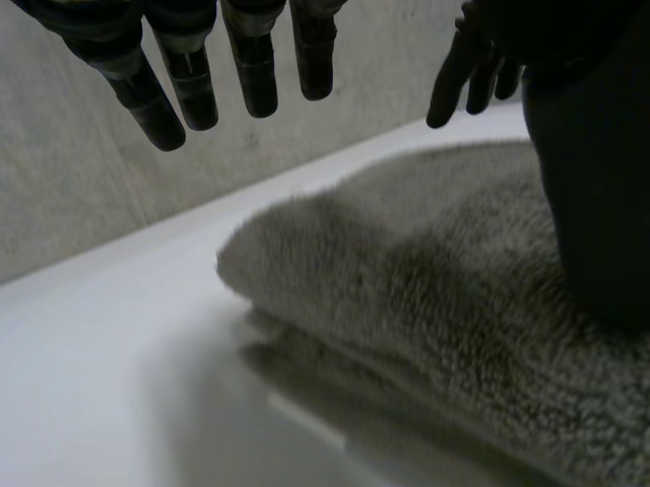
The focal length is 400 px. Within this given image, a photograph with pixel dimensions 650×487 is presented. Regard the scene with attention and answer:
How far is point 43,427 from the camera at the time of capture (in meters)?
0.219

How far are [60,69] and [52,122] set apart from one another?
0.069 meters

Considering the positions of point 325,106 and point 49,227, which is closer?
point 49,227

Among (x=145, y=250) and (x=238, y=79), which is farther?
(x=238, y=79)

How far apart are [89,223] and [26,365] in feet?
1.091

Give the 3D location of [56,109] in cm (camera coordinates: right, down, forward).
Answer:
(-35.5, -18.2, 52.0)

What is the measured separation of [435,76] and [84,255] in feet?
2.537

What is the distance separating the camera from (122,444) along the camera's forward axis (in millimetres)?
201

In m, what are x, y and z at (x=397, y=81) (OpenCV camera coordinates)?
(0.149, -0.345, 0.828)

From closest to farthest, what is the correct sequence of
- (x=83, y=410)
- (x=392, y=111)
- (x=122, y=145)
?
1. (x=83, y=410)
2. (x=122, y=145)
3. (x=392, y=111)

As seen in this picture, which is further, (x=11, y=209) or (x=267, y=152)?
(x=267, y=152)

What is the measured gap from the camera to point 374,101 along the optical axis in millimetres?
803

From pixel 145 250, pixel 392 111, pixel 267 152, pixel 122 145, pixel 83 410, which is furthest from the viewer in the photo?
pixel 392 111

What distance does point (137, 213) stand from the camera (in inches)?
23.44

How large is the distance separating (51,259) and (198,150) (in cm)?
25.9

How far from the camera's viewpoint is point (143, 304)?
13.05 inches

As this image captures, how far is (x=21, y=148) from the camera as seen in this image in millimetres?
507

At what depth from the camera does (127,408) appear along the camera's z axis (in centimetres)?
22.3

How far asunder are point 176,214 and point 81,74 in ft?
0.735

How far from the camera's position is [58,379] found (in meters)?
0.256

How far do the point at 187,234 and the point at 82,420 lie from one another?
0.987 ft

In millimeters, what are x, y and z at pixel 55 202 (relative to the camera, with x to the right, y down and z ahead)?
(-367, -61, 536)

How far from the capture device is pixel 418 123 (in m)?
0.833
